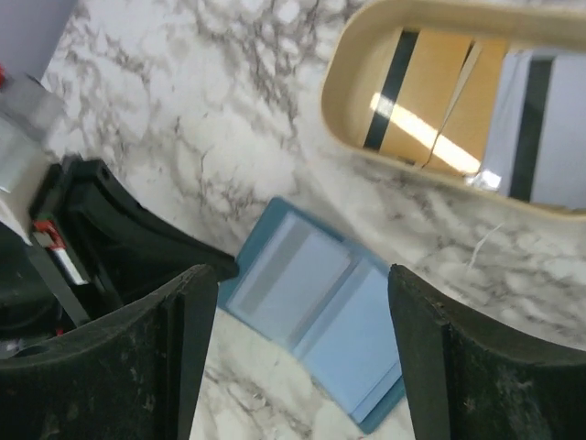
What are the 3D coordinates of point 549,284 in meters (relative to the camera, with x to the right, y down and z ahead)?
(0.153, 0.038, 0.226)

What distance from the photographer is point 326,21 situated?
0.314m

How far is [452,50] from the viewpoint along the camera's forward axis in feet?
0.824

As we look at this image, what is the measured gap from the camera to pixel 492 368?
2.30 inches

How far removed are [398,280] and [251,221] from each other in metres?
0.228

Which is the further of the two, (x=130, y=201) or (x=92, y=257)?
(x=130, y=201)

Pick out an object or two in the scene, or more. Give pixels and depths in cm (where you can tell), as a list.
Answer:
- holder [318, 313]: 29.3 cm
- tan tray [510, 14]

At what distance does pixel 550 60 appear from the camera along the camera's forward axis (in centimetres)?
22.1

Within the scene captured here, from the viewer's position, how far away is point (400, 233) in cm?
27.5

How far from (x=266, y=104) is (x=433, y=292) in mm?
268

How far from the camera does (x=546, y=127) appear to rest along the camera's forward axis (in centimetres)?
22.1

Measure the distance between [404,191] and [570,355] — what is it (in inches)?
8.80

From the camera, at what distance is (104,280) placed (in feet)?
0.805

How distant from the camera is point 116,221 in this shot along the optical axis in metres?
0.238

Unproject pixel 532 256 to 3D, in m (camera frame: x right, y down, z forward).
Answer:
(0.145, 0.022, 0.232)

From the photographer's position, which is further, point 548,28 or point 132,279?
point 132,279

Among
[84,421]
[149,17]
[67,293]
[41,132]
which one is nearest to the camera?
[84,421]

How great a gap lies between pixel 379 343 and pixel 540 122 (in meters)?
0.173
